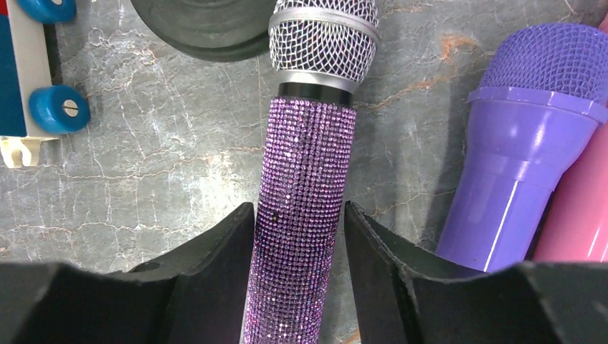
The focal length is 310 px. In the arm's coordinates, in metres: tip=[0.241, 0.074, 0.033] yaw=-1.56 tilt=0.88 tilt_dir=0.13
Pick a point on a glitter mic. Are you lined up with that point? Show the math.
Glitter mic: at (308, 179)
Spot straight below the gripper: (299, 207)
Error right in the picture: about 0.007 m
Error up in the picture: about 0.015 m
Picture right, in the arm's axes = (cos(yaw), sin(yaw)) = (cos(-1.56), sin(-1.56)) = (0.011, -1.000)
Picture up, in the arm's axes = (-sin(yaw), cos(yaw)) = (1.000, 0.011)
Move = error right * picture right + error up * picture up = 0.007 * (0.011, -1.000) + 0.015 * (1.000, 0.011) = (0.015, -0.007) m
Target = tip + move = (0.241, 0.074) + (0.015, -0.007) = (0.256, 0.067) m
Length of the move = sqrt(0.015^2 + (-0.007)^2) = 0.017 m
Lined up (within 0.02 m)? 0.017 < 0.02, so yes
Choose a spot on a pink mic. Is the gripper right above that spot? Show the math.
Pink mic: at (581, 208)
Spot straight below the gripper: (299, 207)
Error right in the picture: about 0.121 m
Error up in the picture: about 0.003 m
Picture right, in the arm's axes = (cos(yaw), sin(yaw)) = (cos(-1.56), sin(-1.56)) = (0.011, -1.000)
Picture up, in the arm's axes = (-sin(yaw), cos(yaw)) = (1.000, 0.011)
Move = error right * picture right + error up * picture up = 0.121 * (0.011, -1.000) + 0.003 * (1.000, 0.011) = (0.004, -0.121) m
Target = tip + move = (0.241, 0.074) + (0.004, -0.121) = (0.245, -0.047) m
Length of the move = sqrt(0.004^2 + (-0.121)^2) = 0.121 m
Lined up (within 0.02 m)? 0.121 >= 0.02, so no
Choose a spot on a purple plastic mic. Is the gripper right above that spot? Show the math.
Purple plastic mic: at (517, 158)
Spot straight below the gripper: (299, 207)
Error right in the picture: about 0.090 m
Error up in the picture: about 0.023 m
Picture right, in the arm's axes = (cos(yaw), sin(yaw)) = (cos(-1.56), sin(-1.56)) = (0.011, -1.000)
Picture up, in the arm's axes = (-sin(yaw), cos(yaw)) = (1.000, 0.011)
Move = error right * picture right + error up * picture up = 0.090 * (0.011, -1.000) + 0.023 * (1.000, 0.011) = (0.024, -0.090) m
Target = tip + move = (0.241, 0.074) + (0.024, -0.090) = (0.265, -0.016) m
Length of the move = sqrt(0.024^2 + (-0.090)^2) = 0.093 m
Lined up (within 0.02 m)? 0.093 >= 0.02, so no
